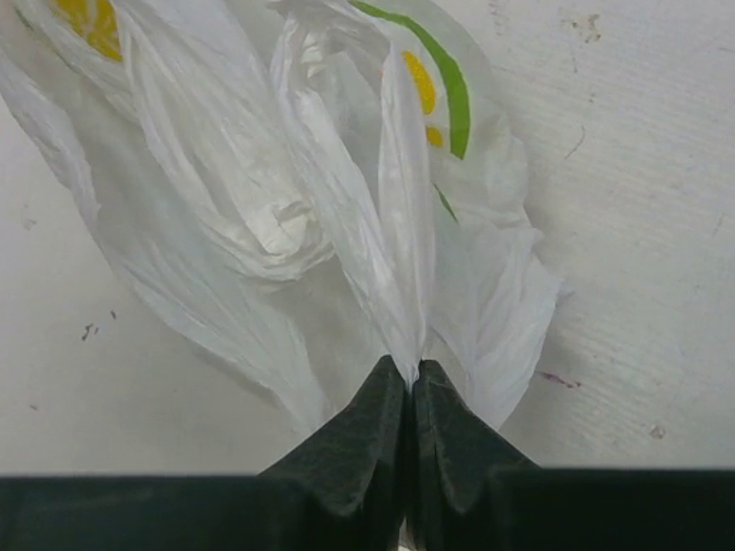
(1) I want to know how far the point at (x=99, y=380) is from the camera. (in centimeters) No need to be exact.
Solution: roughly 31 cm
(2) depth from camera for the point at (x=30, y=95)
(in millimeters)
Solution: roughly 172 mm
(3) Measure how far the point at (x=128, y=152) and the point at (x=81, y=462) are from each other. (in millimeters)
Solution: roughly 185 mm
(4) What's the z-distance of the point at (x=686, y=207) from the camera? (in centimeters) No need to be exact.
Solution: roughly 24 cm
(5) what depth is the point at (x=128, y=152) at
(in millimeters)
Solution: roughly 174 mm
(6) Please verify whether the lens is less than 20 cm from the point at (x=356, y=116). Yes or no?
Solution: yes
